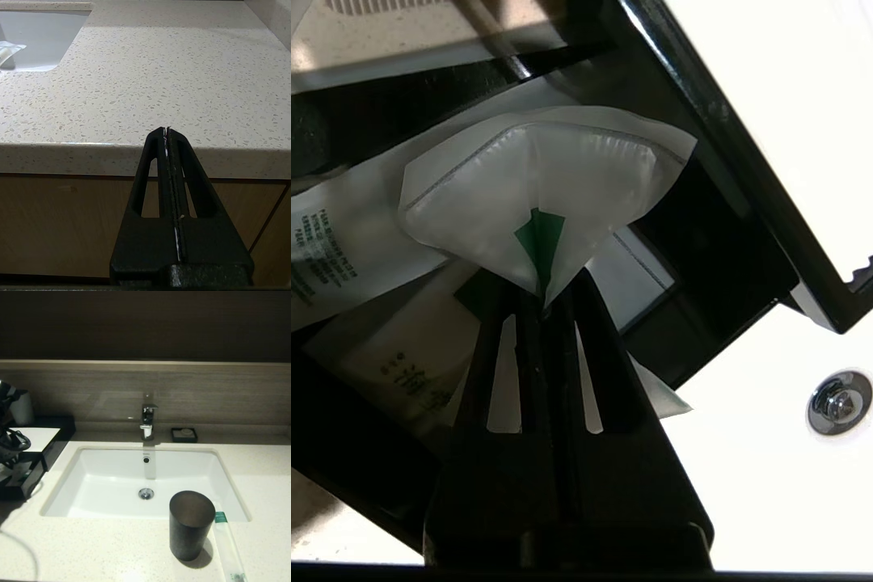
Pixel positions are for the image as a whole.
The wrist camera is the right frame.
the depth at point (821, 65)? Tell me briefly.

Roughly 12.6 cm.

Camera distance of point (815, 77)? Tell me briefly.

Its depth is about 12.7 cm.

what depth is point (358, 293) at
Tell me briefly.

Roughly 12.4 cm.

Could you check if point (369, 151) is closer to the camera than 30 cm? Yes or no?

Yes.

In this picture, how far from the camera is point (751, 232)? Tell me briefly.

Roughly 13.8 cm from the viewpoint.

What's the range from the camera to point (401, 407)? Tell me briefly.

The camera is 15.6 cm from point (401, 407).

